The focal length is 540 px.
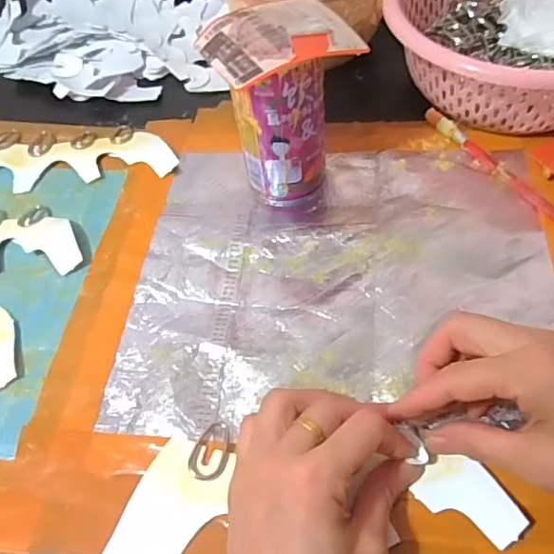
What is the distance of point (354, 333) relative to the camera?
0.343 meters

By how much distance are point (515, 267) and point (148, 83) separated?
369 millimetres

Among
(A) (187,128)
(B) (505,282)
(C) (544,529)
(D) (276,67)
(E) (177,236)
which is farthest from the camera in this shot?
(A) (187,128)

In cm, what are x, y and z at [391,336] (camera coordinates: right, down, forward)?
(7.3, 3.8, 34.1)

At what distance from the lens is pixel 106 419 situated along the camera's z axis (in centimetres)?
32.1

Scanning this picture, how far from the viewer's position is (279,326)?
13.80 inches

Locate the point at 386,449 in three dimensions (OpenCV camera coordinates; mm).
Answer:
(55, 86, 268)

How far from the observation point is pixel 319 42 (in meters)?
0.325

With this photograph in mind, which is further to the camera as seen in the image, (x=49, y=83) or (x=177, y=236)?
(x=49, y=83)

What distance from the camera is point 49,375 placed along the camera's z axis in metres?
0.339

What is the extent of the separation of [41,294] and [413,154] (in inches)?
11.93

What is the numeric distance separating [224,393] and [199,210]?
5.97 inches

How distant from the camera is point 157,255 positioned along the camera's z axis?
387 mm

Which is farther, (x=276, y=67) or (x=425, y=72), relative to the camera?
(x=425, y=72)

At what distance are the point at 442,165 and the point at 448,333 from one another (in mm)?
186

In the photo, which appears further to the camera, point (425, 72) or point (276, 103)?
point (425, 72)

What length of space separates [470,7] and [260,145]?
279 mm

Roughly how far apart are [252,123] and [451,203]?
159 millimetres

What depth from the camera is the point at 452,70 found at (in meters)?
0.396

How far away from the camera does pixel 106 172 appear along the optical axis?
1.454 feet

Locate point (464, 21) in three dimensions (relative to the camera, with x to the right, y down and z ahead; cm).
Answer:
(17.8, -24.2, 49.6)

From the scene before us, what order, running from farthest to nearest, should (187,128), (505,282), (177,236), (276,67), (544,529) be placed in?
1. (187,128)
2. (177,236)
3. (505,282)
4. (276,67)
5. (544,529)

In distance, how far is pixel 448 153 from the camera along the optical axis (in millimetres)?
430
